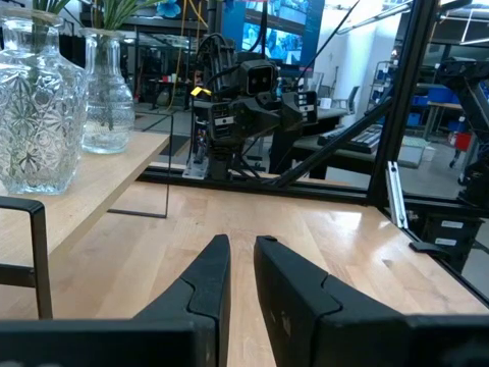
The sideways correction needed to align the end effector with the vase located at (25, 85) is 5 in left.
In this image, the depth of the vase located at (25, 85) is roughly 8 in.
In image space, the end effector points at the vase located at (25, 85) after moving up.
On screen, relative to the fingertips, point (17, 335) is lower.
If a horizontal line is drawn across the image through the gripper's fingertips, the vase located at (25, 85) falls above it.
